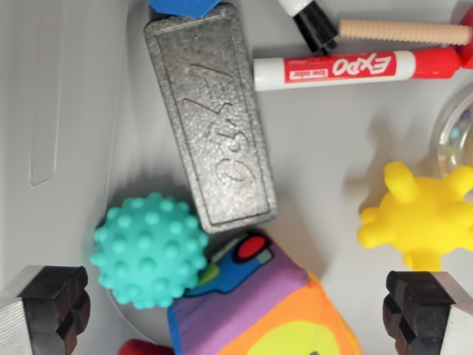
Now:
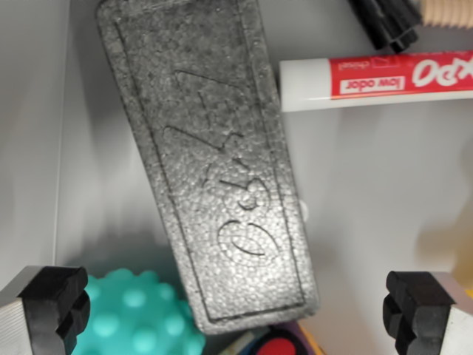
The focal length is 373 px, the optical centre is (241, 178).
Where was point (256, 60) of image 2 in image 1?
[240, 58]
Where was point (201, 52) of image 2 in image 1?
[207, 53]
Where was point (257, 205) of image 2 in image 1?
[240, 149]
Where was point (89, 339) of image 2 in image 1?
[139, 229]
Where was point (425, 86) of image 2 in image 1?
[340, 75]
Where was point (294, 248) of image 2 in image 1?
[263, 176]
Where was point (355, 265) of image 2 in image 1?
[304, 194]
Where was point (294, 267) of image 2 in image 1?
[263, 188]
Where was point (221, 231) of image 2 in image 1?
[218, 166]
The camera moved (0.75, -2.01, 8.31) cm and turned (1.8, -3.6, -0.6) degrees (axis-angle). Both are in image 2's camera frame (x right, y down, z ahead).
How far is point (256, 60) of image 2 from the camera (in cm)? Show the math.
Same point in image 1: (240, 58)
Lens distortion: small
With the camera's turn undone = (240, 58) rotated by (-1.8, 3.6, 0.6) degrees = (265, 71)
Disparity in y = 71 − 60 = 11 px
Pixels from centre = 71 − 178 = -107 px
Depth = (focal length × move down − pixels from centre × move ahead) ÷ disparity = (373 × (-2.01) − (-107) × 8.31) ÷ 11 = (-749.73 − (-889.17)) ÷ 11 = 139.44 ÷ 11 = 12.7 cm
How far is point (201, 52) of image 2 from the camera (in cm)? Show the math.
Same point in image 1: (207, 53)
Lens distortion: small
With the camera's turn undone = (207, 53) rotated by (-1.8, 3.6, 0.6) degrees = (232, 66)
Disparity in x = 232 − 201 = 31 px
Pixels from centre = 232 − 241 = -9 px
Depth = (focal length × move right − pixels from centre × move ahead) ÷ disparity = (373 × 0.75 − (-9) × 8.31) ÷ 31 = (279.75 − (-74.79)) ÷ 31 = 354.54 ÷ 31 = 11.4 cm
